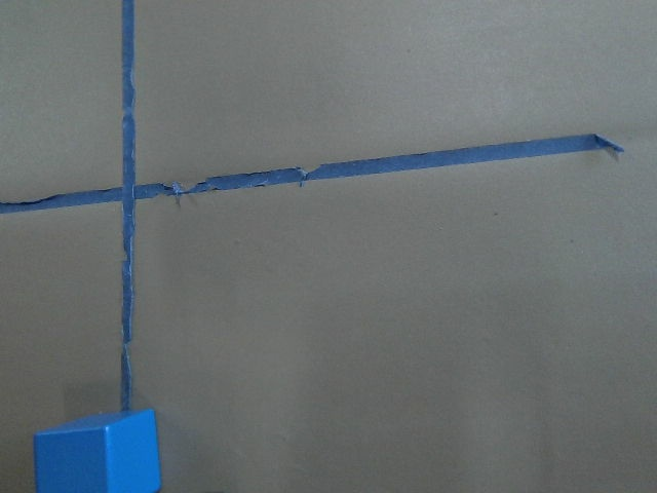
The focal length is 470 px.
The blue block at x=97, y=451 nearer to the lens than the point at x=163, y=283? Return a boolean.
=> True
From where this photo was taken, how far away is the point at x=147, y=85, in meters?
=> 0.345 m.
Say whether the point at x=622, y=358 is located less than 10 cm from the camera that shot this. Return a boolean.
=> False
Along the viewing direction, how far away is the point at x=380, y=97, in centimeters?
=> 31.1 cm.
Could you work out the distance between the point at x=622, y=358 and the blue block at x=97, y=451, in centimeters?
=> 29.8 cm.
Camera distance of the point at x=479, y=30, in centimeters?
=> 30.4 cm.
